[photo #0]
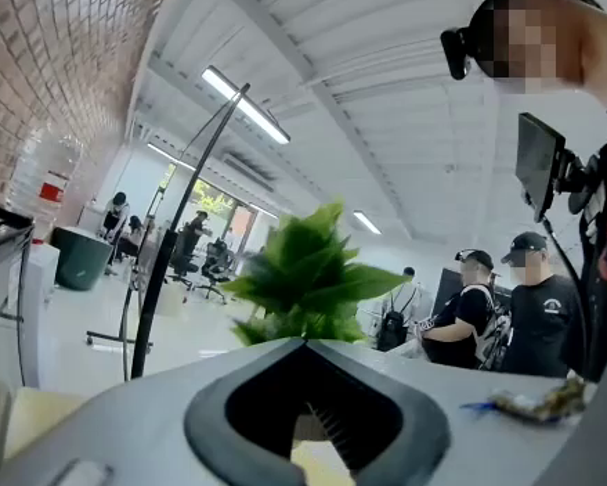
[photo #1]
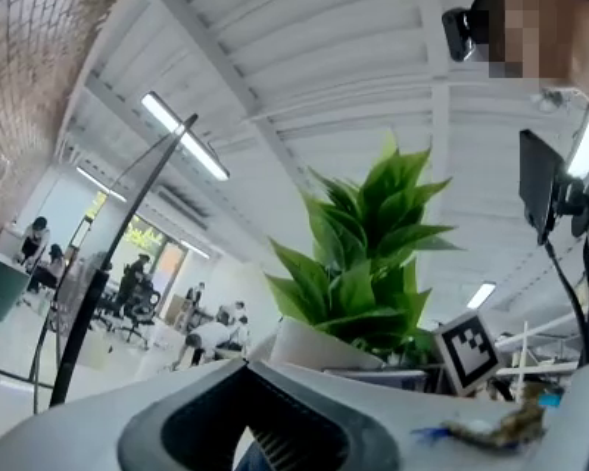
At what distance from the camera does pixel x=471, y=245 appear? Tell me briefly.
Estimated at 8.8 feet.
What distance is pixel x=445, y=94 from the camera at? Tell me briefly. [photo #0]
Approximately 4.4 feet.
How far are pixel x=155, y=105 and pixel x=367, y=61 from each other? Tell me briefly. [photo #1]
roughly 5.8 feet
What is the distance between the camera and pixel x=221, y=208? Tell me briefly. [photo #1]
Approximately 12.5 feet.
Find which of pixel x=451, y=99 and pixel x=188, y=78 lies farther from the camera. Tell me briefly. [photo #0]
The farther one is pixel x=188, y=78.
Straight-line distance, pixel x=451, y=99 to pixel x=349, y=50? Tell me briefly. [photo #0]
About 3.3 feet, straight-line.
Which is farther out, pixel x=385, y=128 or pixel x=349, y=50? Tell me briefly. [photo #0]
Pixel x=385, y=128 is farther.
